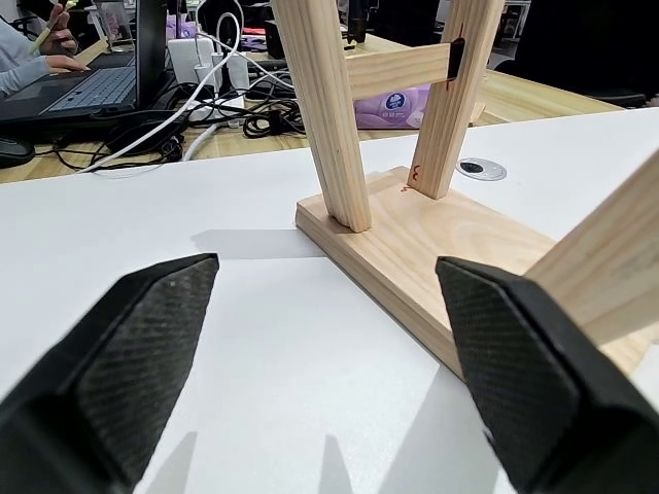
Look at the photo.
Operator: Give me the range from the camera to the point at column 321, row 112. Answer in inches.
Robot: 7.4 inches
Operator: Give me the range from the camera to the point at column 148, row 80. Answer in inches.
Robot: 19.9 inches
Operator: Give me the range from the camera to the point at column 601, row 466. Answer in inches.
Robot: 1.8 inches
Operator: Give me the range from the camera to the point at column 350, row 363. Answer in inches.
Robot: 7.5 inches
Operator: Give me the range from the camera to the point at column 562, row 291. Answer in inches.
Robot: 5.2 inches
